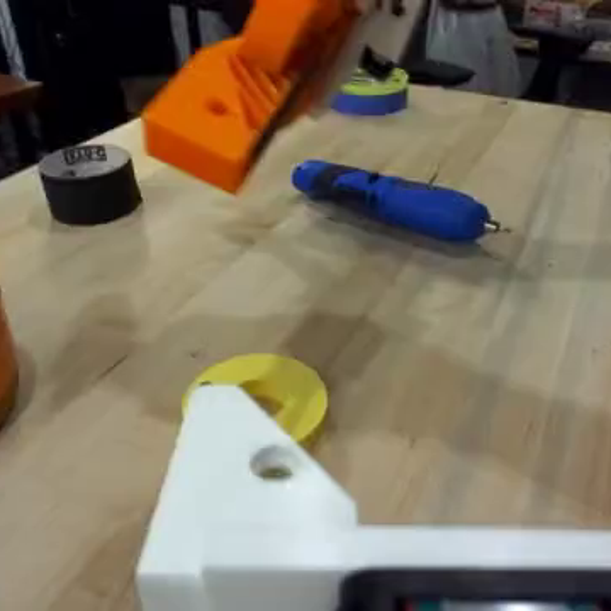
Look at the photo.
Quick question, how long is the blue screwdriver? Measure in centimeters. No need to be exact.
21
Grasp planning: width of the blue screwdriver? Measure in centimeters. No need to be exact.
4
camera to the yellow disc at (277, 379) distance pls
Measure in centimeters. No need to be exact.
40
